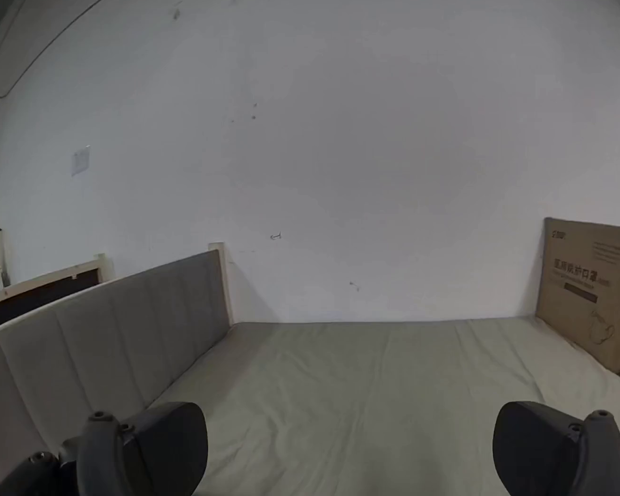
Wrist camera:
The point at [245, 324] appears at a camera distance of 1185 mm.
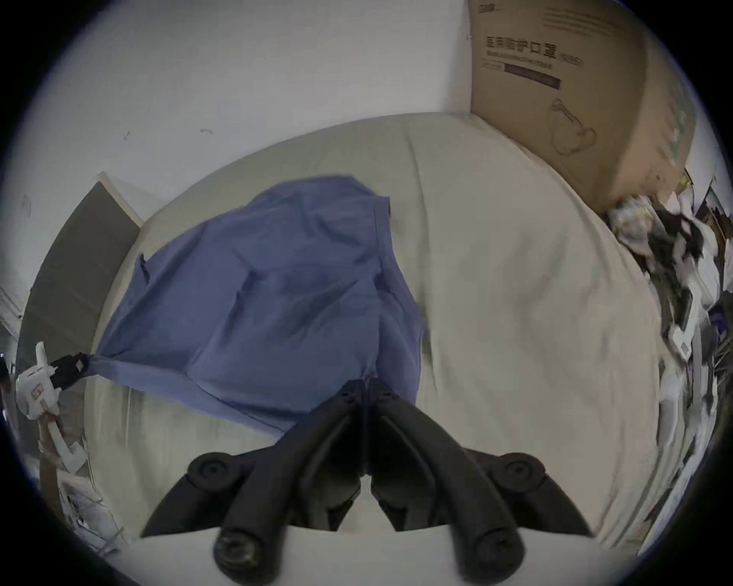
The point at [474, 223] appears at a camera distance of 247 mm.
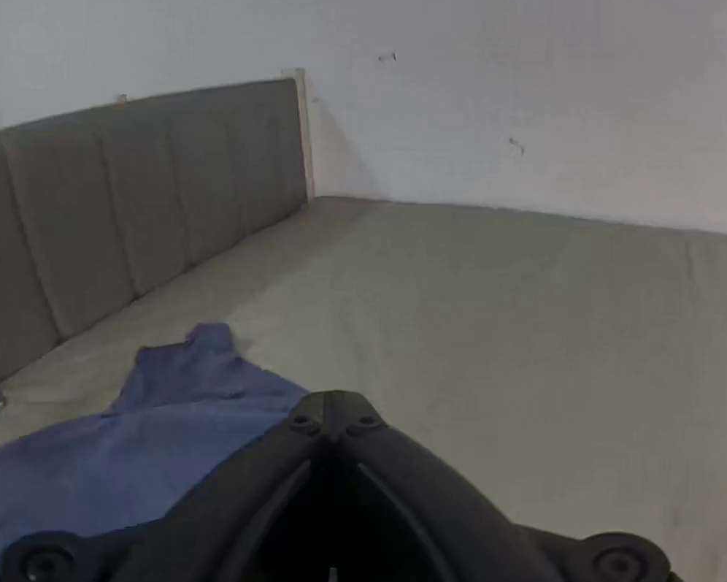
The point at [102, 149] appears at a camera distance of 553 mm.
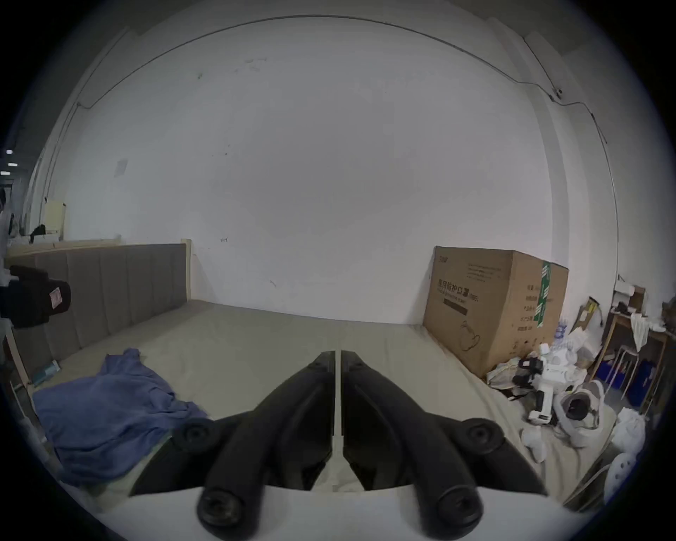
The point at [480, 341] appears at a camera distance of 619 mm.
